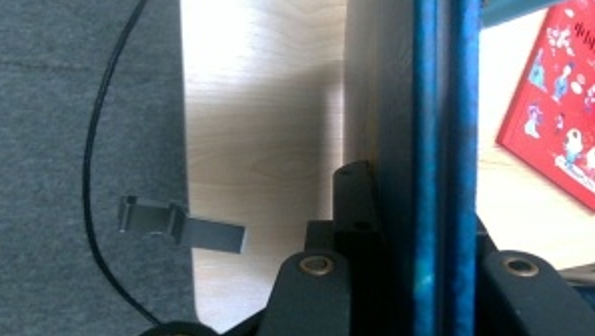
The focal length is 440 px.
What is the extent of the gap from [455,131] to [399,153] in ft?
0.05

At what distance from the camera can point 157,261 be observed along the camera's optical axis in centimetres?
94.8

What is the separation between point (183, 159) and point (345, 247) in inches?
35.67

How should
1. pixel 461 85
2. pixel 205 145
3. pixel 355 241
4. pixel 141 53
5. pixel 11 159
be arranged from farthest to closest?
pixel 141 53, pixel 11 159, pixel 205 145, pixel 355 241, pixel 461 85

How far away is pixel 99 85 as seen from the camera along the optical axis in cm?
90.6

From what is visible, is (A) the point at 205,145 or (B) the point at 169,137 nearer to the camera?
(A) the point at 205,145

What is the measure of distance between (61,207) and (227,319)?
685 mm

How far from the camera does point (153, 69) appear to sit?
936 mm

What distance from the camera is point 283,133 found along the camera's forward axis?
1.125 feet

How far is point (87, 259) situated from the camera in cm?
90.1

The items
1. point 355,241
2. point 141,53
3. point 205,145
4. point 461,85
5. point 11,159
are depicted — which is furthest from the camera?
point 141,53

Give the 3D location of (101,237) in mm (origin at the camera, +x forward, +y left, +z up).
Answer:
(912, 390, -140)

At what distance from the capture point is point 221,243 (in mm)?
326

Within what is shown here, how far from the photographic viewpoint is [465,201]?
0.06 m

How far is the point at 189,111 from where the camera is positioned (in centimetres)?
32.1

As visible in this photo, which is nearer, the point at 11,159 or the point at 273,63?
the point at 273,63

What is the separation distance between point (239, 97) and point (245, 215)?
8.8 cm

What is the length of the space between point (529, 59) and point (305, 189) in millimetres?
272

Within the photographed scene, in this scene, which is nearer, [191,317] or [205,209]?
[205,209]

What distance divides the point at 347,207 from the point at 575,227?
0.47m

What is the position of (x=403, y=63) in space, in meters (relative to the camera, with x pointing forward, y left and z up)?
(0.071, -0.017, 0.017)

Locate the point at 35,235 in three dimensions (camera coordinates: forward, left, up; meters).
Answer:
(0.873, 0.493, -0.129)

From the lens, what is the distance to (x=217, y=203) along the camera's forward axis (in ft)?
1.08
